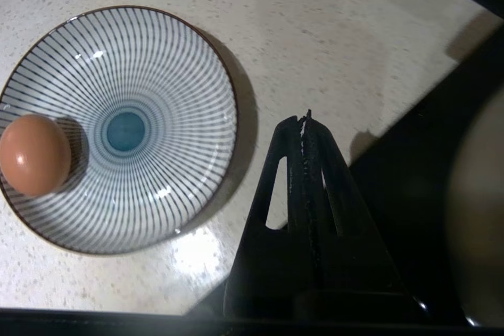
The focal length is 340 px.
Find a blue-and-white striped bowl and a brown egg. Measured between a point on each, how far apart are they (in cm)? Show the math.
Blue-and-white striped bowl: pixel (123, 75), depth: about 26.8 cm
Brown egg: pixel (33, 143), depth: about 22.3 cm
Offset in the image plane: about 6.7 cm
Depth offset = 26.8 - 22.3 = 4.5 cm
Straight-line distance = sqrt(offset in the image plane^2 + depth offset^2) = sqrt(6.7^2 + 4.5^2) = 8.1 cm
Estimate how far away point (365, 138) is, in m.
0.248
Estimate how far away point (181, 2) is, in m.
0.279
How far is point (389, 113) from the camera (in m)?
0.249
